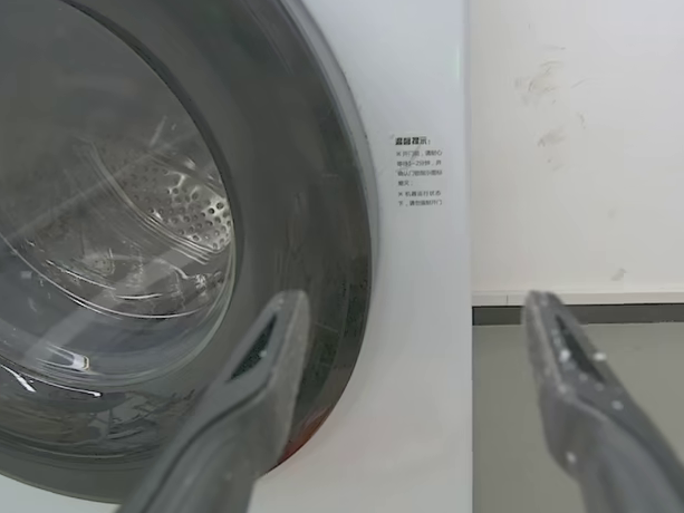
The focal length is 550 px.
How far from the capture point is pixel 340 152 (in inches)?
12.47

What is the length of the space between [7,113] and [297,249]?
274mm

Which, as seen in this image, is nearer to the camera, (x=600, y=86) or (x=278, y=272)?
(x=278, y=272)

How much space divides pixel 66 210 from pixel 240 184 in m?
0.214

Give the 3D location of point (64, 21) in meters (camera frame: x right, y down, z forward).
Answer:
(-0.180, -0.153, 0.382)

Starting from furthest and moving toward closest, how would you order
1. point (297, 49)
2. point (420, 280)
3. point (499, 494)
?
point (499, 494) → point (420, 280) → point (297, 49)

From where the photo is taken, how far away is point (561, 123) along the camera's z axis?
0.910m

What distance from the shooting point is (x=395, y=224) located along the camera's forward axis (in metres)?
0.385

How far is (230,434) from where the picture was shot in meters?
0.080

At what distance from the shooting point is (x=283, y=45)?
296 millimetres

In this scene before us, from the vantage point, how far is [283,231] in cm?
35.8

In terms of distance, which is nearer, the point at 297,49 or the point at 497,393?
the point at 297,49

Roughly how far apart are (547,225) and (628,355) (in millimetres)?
286

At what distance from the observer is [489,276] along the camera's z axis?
106.7 cm

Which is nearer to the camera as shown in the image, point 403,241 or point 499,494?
point 403,241

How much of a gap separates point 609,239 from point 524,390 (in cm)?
32.4

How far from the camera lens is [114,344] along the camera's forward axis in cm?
51.3

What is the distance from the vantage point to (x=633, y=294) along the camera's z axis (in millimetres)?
1003

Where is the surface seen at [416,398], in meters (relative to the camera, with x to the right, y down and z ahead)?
(0.062, 0.120, 0.456)

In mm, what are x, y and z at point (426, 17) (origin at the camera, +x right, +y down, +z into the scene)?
(50, -142, 326)

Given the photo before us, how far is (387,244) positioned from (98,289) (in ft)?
0.938

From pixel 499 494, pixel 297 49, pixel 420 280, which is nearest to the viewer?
pixel 297 49

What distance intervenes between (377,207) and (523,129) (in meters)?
0.660
